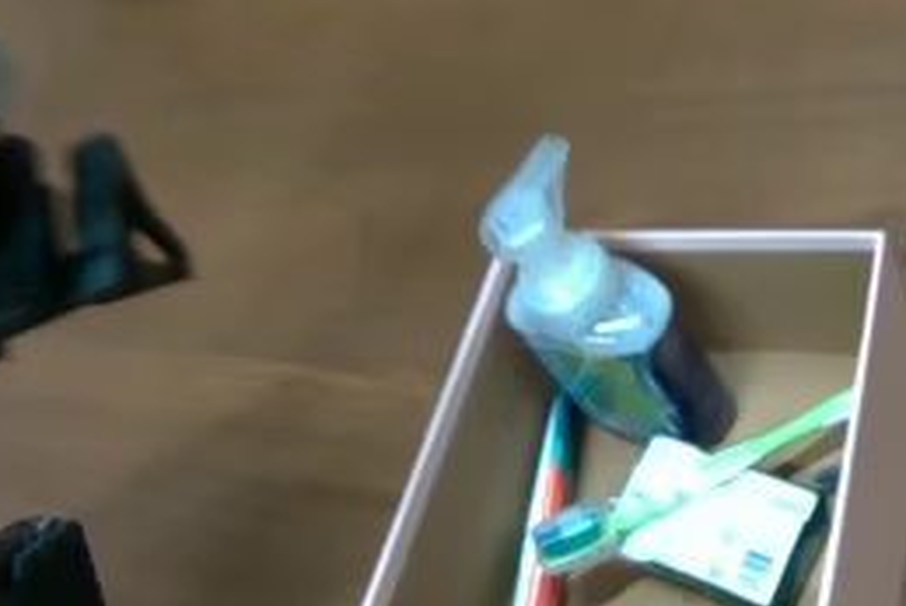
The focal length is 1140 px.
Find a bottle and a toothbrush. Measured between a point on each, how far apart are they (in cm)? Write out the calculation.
Bottle: pixel (592, 303), depth ~ 48.4 cm
Toothbrush: pixel (582, 537), depth ~ 49.9 cm
Gap across the image ~ 10.5 cm
Depth gap = 49.9 - 48.4 = 1.5 cm
Total distance = sqrt(gap across the image**2 + depth gap**2) = sqrt(10.5**2 + 1.5**2) = 10.6 cm
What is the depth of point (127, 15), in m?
1.116
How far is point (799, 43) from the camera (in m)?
0.714
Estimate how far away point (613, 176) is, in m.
0.704
